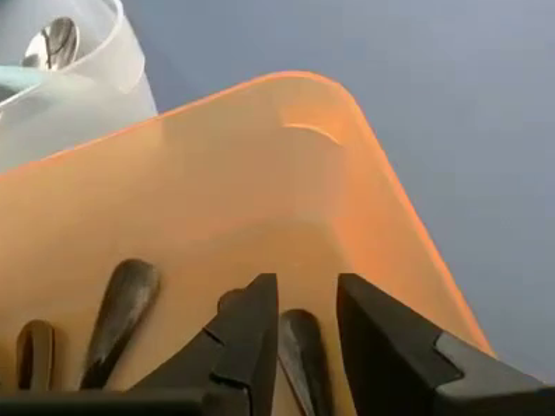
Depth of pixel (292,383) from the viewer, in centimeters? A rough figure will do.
14 centimeters
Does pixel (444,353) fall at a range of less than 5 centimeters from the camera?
no
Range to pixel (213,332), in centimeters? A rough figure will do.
7 centimeters
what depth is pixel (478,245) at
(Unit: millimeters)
161 millimeters
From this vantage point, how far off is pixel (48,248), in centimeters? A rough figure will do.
15 centimeters
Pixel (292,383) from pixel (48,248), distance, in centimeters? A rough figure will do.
9 centimeters
